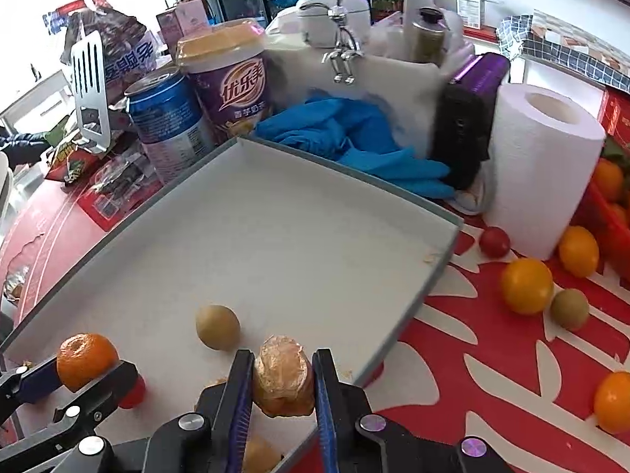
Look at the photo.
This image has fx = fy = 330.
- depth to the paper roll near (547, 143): 132 millimetres
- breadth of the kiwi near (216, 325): 25 millimetres
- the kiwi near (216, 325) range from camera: 179 millimetres
